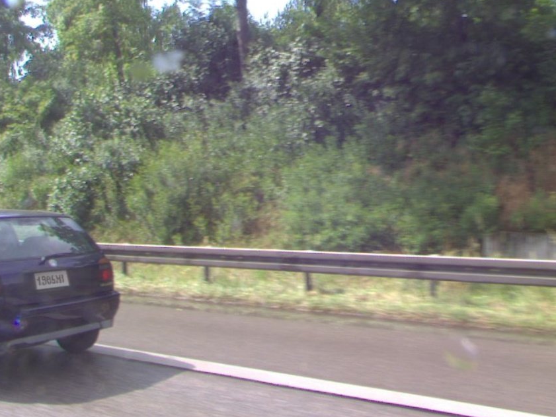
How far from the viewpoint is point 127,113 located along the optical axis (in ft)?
63.3

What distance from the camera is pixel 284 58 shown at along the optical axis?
18088 millimetres

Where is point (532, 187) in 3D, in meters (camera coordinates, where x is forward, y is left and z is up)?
(12.17, -4.90, 0.39)

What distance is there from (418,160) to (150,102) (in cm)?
1028

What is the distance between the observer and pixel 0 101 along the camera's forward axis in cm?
2476

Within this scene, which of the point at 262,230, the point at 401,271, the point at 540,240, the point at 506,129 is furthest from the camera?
the point at 262,230

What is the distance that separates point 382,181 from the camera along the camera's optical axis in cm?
1339

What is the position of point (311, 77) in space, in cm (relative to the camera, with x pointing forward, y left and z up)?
(1575, -84, 306)

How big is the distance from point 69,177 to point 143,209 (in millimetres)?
3111

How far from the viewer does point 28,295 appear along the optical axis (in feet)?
18.0

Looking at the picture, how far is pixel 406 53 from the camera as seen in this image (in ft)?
46.8

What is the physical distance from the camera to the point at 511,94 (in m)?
14.3

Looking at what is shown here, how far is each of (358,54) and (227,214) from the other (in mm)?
4709

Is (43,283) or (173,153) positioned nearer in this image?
(43,283)

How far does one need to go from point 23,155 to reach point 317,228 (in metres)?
12.1

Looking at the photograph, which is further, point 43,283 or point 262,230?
point 262,230

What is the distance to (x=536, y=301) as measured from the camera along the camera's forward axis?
8032mm

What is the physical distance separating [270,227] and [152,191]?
367 cm

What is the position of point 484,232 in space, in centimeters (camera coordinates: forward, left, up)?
(1121, -364, -41)

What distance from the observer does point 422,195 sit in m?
12.2

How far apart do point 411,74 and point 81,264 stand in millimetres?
11068

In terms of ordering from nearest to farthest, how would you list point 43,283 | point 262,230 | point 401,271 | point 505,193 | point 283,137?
point 43,283
point 401,271
point 505,193
point 262,230
point 283,137

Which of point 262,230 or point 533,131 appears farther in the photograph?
point 262,230
